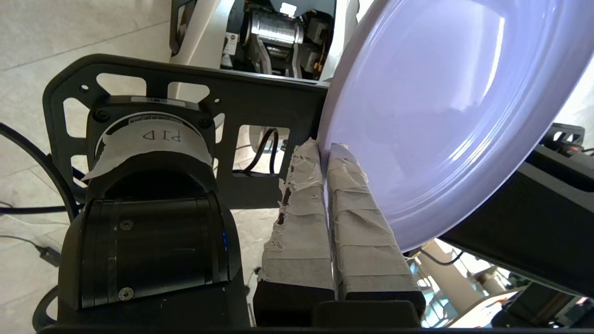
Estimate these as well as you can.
How far does the camera sit from the lilac plate at (441, 116) in millimetres? Answer in JSON.
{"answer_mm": 193}
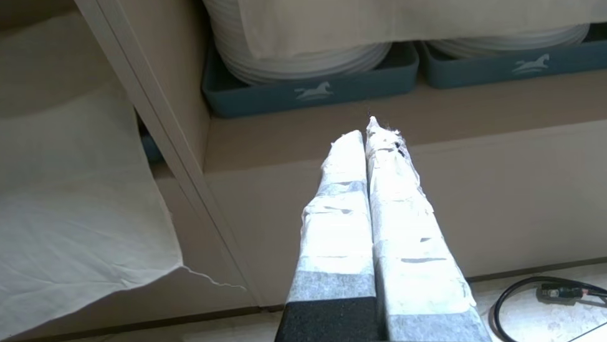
How far does the camera sit from the point at (161, 208) in millimetres? Answer in JSON.
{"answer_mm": 450}
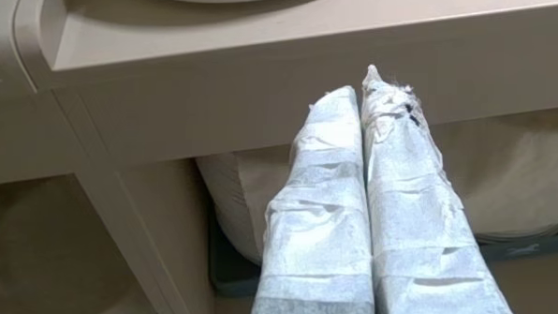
How far does the camera sit from the point at (540, 43) in millimetres? Answer in JSON.
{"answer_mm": 355}
